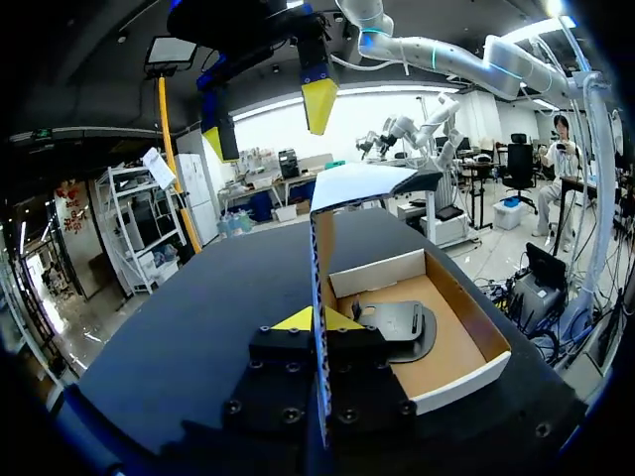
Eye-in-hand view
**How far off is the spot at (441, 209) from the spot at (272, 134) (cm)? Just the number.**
405

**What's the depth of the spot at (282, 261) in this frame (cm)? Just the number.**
45

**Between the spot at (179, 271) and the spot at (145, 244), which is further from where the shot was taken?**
spot at (145, 244)

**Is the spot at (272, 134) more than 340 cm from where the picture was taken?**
Yep

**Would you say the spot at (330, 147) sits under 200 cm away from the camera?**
Nope

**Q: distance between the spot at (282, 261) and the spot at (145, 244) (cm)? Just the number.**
296

